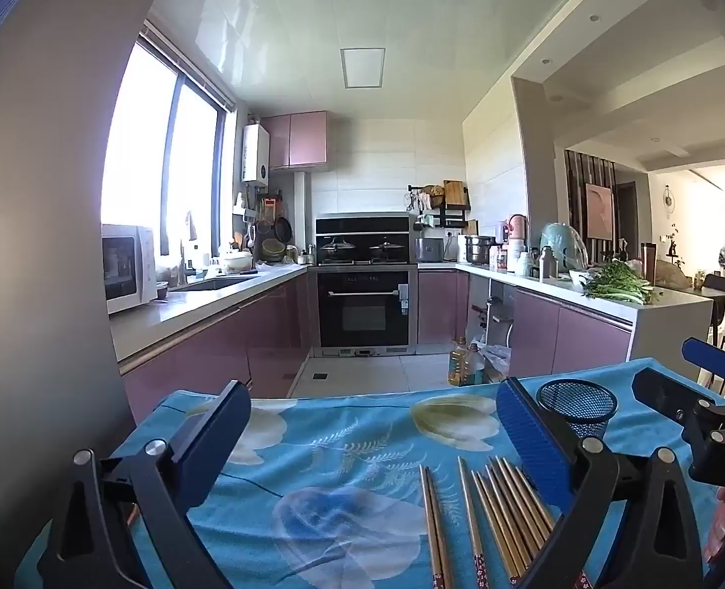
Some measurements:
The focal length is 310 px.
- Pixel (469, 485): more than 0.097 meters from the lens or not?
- Yes.
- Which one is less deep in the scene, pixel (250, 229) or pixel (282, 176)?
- pixel (250, 229)
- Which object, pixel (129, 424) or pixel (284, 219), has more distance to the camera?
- The more distant is pixel (284, 219).
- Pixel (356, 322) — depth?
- It's about 2.49 meters away.
